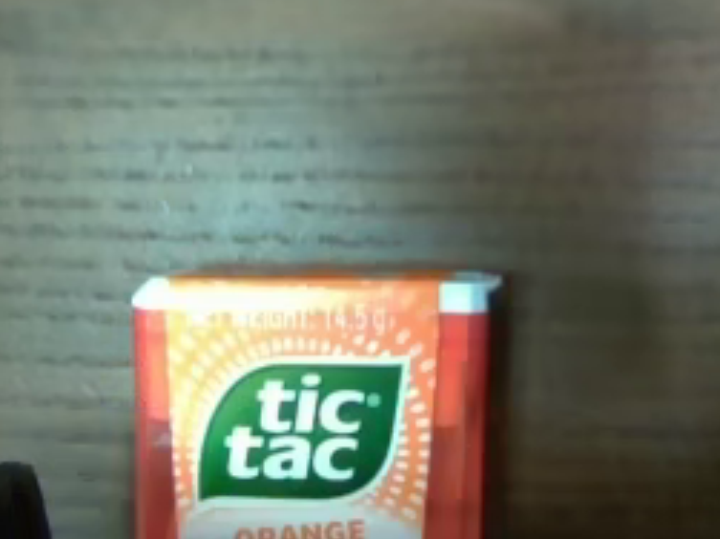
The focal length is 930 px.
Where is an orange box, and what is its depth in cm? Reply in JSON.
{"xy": [311, 374], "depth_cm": 9.8}
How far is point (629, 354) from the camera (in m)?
0.111
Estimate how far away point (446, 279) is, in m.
0.103
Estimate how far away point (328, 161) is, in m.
0.113
